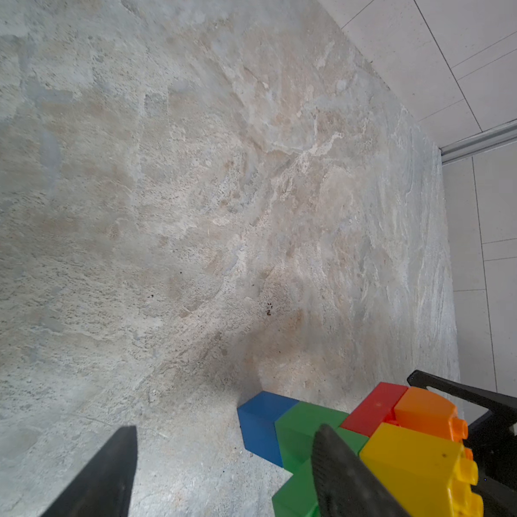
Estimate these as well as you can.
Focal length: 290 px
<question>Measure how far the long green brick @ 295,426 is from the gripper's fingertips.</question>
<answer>About 4.1 in.</answer>
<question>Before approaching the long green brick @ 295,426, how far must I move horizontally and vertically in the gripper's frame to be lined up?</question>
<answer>Right: 1.8 in, down: 2.9 in.</answer>
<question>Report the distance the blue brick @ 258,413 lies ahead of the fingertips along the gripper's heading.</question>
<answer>About 3.1 in.</answer>
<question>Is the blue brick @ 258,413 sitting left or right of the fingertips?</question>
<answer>Right.</answer>
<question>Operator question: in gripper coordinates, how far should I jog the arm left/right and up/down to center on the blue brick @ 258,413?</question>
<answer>Right: 0.9 in, down: 3.5 in.</answer>
